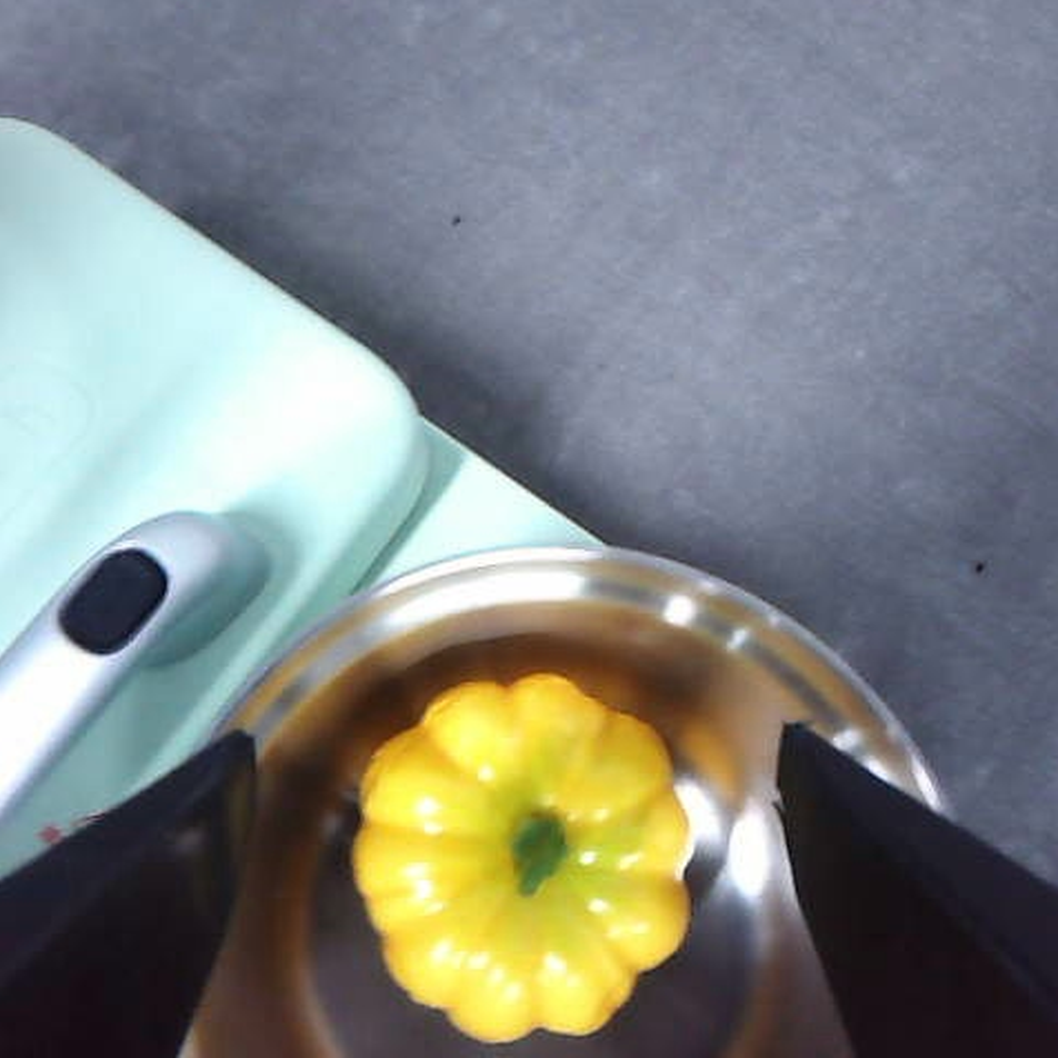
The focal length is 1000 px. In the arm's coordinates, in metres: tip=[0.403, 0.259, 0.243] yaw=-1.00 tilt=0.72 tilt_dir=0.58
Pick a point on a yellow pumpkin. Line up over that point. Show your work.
Yellow pumpkin: at (523, 854)
Going straight down, the gripper lands at: (516, 814)
Gap right in the picture ≈ 0.001 m
Gap up in the picture ≈ -0.008 m
Picture right, in the arm's axes = (cos(yaw), sin(yaw)) = (cos(-1.00), sin(-1.00)) = (0.540, -0.841)
Picture up, in the arm's axes = (-sin(yaw), cos(yaw)) = (0.841, 0.540)
Move = gap right × picture right + gap up × picture up = 0.001 × (0.540, -0.841) + (-0.008) × (0.841, 0.540) = (-0.006, -0.005) m
Target = tip + move = (0.403, 0.259) + (-0.006, -0.005) = (0.397, 0.254) m
Distance to move = √((-0.006)² + (-0.005)²) = 0.008 m
Lined up before moving (within 0.02 m)? 0.008 < 0.02, so yes
